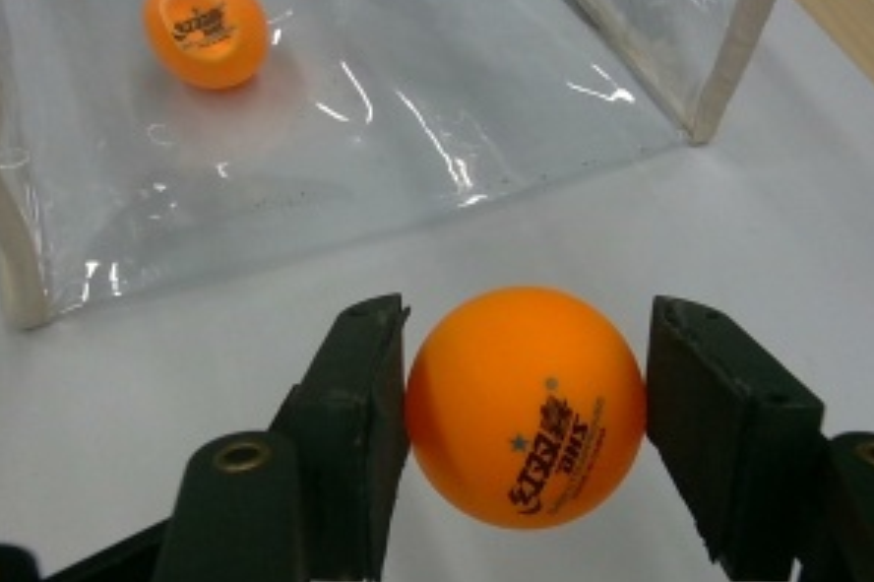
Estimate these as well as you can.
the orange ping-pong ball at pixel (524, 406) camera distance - 0.076 m
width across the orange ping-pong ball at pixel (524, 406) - 0.031 m
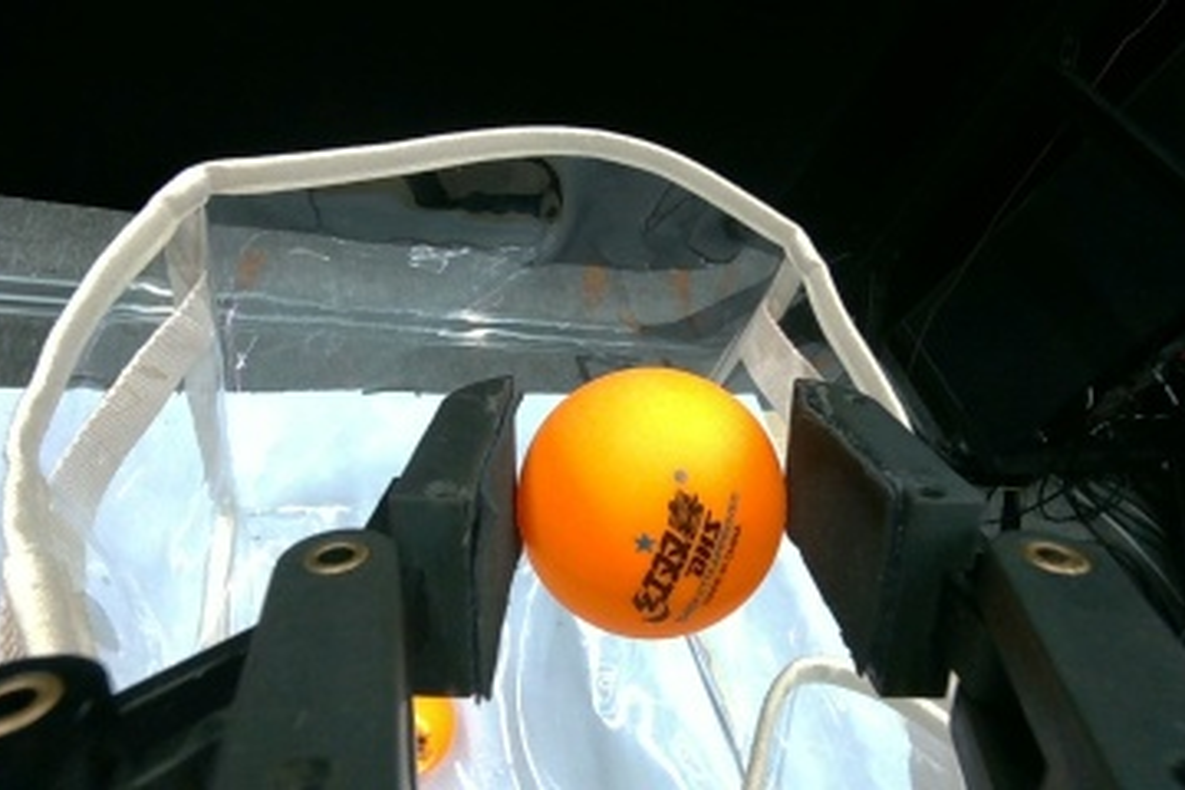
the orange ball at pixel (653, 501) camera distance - 0.075 m
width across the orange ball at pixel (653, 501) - 0.032 m
